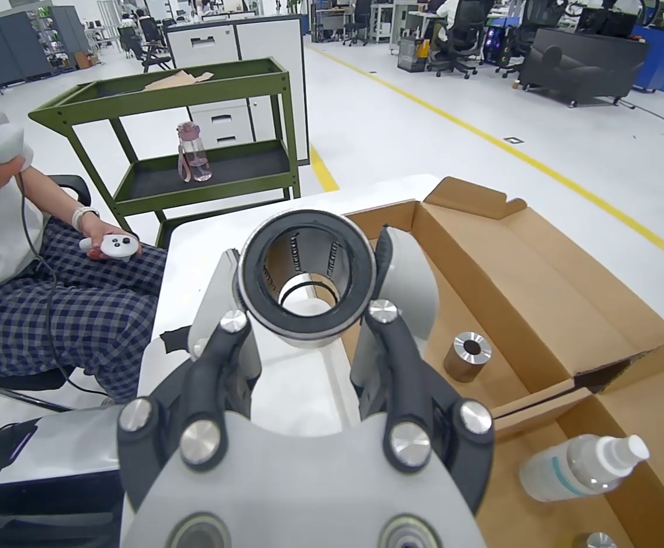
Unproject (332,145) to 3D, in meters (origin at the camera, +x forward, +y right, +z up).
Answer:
(2.162, -0.012, 1.021)

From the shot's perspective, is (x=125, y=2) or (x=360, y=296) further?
(x=125, y=2)

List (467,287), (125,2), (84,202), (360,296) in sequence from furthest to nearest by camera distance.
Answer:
(125,2) > (84,202) > (467,287) > (360,296)

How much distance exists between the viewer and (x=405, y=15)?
3563mm

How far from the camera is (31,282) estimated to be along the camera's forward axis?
494 mm

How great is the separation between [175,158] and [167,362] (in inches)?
43.62

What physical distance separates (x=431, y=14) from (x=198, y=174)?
4.025 metres

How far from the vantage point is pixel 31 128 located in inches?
101.19

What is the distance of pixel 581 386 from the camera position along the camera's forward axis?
0.879 ft

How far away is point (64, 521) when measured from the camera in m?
0.526

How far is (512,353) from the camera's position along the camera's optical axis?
1.116ft

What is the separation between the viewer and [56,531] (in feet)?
1.559

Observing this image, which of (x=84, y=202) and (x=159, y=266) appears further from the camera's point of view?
(x=84, y=202)

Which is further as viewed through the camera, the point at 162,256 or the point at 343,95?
the point at 343,95

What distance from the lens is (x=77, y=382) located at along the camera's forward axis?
0.552m

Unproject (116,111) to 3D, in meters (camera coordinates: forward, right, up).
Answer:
(0.669, -0.585, 0.436)

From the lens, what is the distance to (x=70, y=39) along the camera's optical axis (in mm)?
3561

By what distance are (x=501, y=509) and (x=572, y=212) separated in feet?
5.971

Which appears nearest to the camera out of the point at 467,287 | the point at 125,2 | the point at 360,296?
the point at 360,296

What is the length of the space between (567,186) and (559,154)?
0.501m

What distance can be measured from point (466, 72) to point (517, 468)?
4.598 metres

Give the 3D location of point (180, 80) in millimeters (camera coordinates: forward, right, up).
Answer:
(770, -469, 593)

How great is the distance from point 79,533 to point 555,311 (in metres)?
0.886
